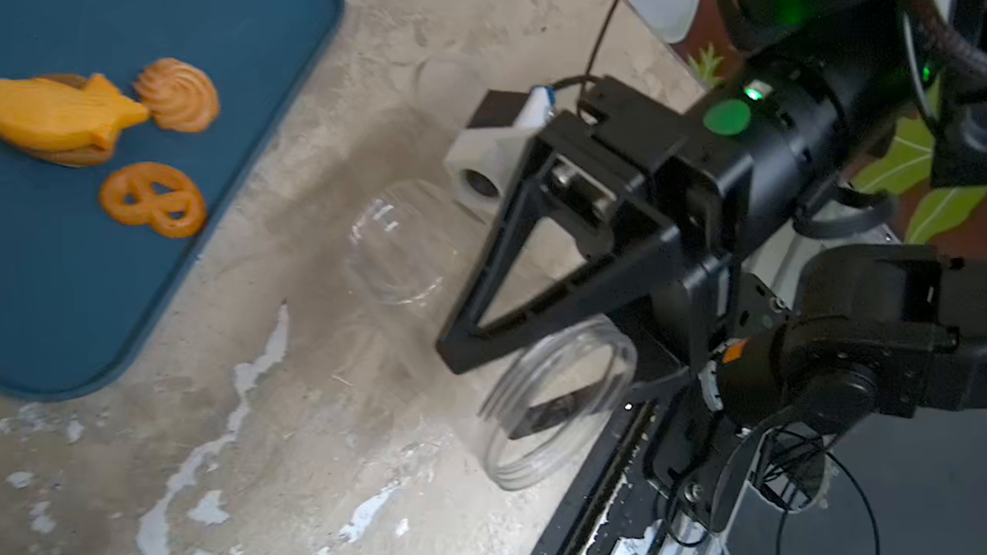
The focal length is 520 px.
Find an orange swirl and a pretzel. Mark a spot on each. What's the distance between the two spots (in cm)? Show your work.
Orange swirl: at (175, 89), depth ≈ 28.6 cm
Pretzel: at (133, 204), depth ≈ 27.3 cm
Gap in the image plane ≈ 6.5 cm
Depth gap = 28.6 - 27.3 = 1.3 cm
Straight-line distance = √(gap in the image plane² + depth gap²) = √(6.5² + 1.3²) = 6.6 cm
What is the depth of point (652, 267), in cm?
15.0
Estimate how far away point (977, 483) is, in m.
0.475
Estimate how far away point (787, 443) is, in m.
0.396
